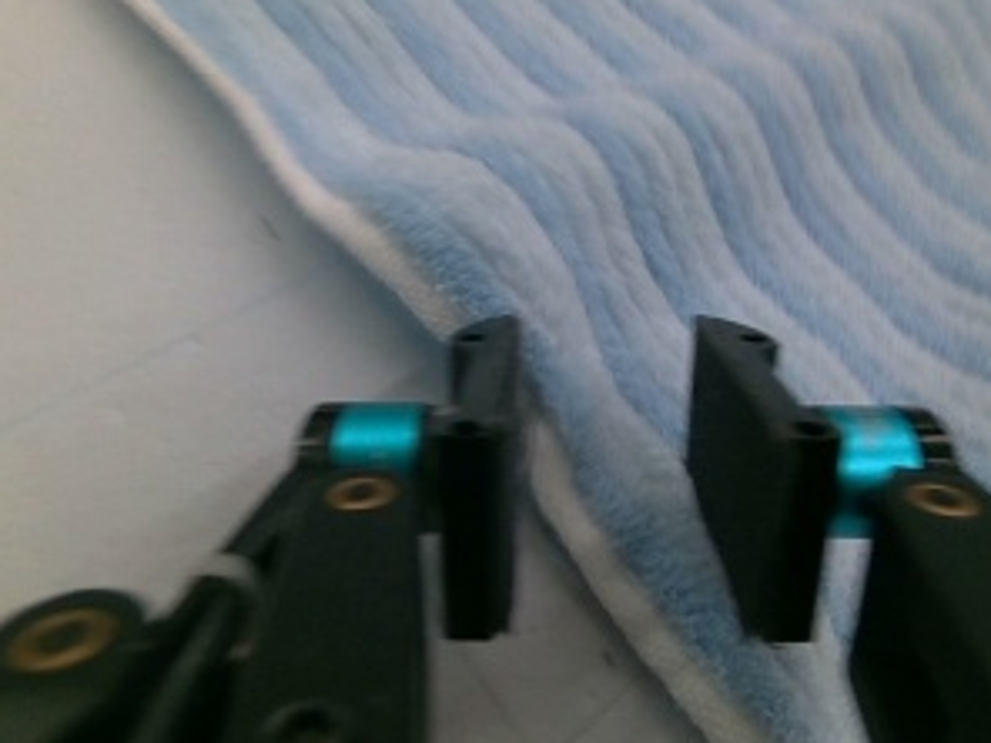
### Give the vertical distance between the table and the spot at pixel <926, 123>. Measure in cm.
Roughly 0.0 cm

